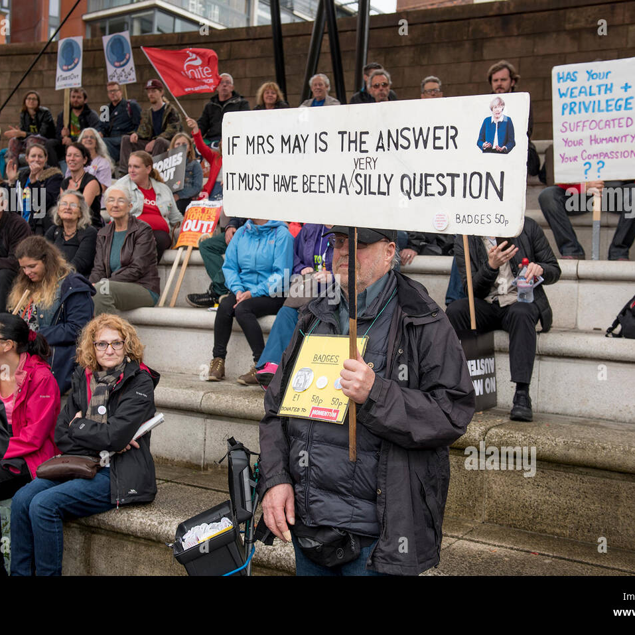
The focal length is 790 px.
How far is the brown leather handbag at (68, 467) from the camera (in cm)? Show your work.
Edges: (37, 467), (101, 467)
Physical span ≈ 36.3 cm
Span in pixels = 101 − 37 = 64 px
Distance from the camera = focal length × physical span / span in pixels = 790 × 36.3 / 64 = 448.1 cm
